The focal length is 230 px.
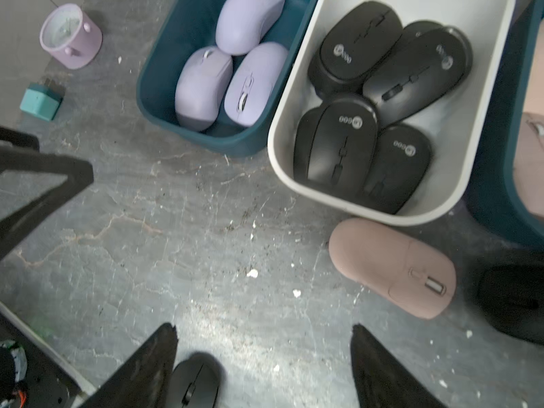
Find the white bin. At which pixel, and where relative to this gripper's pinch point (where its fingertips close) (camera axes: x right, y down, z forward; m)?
(473, 148), offset (0.156, -0.090, 0.084)

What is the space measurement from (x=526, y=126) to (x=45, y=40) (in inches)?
24.87

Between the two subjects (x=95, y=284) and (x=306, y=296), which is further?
(x=95, y=284)

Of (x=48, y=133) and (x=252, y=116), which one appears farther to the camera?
(x=48, y=133)

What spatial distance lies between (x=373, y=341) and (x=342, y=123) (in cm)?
16.8

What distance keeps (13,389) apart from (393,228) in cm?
47.3

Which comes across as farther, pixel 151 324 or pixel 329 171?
pixel 151 324

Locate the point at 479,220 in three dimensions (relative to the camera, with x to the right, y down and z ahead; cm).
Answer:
(19.5, 1.4, 22.2)

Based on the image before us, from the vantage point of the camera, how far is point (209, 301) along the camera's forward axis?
260 mm

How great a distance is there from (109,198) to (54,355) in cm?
19.7

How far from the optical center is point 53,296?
29.9cm

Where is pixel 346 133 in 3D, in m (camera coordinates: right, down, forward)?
(0.066, -0.058, 0.205)

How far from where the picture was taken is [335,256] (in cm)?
22.6

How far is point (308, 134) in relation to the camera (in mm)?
243

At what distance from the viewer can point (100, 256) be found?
0.297 meters

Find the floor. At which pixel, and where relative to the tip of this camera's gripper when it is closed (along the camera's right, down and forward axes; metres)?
(181,239), offset (-0.110, -0.009, 0.185)

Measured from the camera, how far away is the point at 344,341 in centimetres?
22.9

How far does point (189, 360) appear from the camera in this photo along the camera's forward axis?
23.8cm

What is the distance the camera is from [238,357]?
0.798 ft
